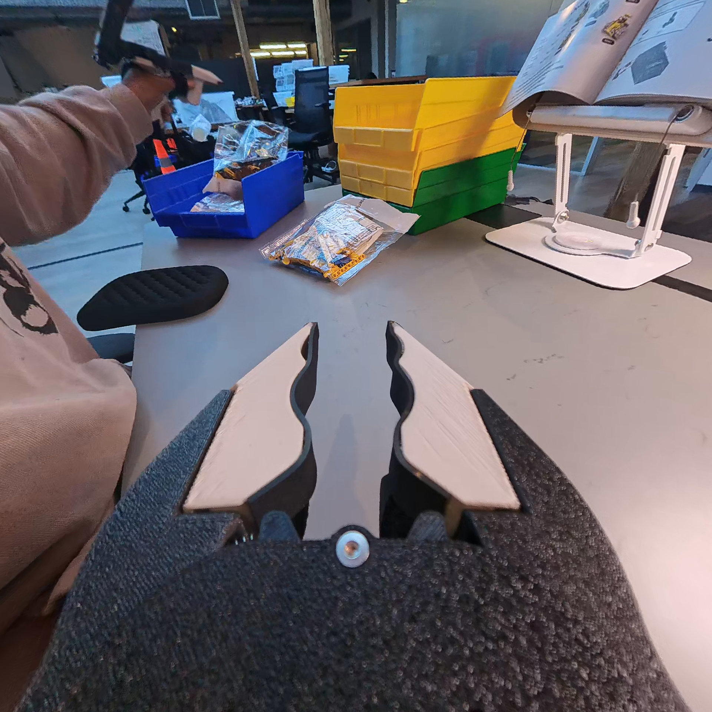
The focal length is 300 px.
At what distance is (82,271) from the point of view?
2309mm

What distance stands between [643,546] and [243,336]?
36.1cm

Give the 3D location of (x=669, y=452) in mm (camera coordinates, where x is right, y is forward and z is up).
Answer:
(213, 203, -66)

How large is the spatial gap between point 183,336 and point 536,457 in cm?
37.5

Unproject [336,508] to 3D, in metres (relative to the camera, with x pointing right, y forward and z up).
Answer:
(-0.013, 0.192, -0.098)

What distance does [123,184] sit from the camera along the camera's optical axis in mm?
4496

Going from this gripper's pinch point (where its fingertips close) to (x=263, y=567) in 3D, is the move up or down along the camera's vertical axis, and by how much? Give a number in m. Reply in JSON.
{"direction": "down", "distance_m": 0.049}

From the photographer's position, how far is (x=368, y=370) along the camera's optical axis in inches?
11.25

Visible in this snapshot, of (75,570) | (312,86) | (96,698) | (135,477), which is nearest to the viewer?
(96,698)

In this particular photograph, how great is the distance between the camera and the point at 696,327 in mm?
297

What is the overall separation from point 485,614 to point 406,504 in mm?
32

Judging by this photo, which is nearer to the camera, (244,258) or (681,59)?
(681,59)

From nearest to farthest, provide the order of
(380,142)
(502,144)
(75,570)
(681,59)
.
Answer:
1. (75,570)
2. (681,59)
3. (380,142)
4. (502,144)

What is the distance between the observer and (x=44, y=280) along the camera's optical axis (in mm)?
2237

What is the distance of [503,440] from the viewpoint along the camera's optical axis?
0.252 feet

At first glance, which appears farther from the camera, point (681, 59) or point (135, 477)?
point (681, 59)

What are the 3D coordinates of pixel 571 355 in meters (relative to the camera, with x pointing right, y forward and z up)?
(0.202, 0.280, 0.000)

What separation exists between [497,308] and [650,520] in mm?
229

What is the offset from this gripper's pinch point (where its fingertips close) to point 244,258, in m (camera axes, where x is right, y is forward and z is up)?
(-0.191, 0.358, 0.152)

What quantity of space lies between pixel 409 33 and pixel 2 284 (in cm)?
677.5

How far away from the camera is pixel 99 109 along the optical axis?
1.522ft

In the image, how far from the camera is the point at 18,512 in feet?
0.525

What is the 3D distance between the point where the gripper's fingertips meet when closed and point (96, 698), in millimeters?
133

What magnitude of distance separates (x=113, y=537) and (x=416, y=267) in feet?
1.437

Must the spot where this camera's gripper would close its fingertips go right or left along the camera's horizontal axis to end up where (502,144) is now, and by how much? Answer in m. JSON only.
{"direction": "right", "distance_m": 0.258}

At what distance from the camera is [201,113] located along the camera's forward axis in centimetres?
233.3

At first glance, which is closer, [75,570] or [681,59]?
[75,570]
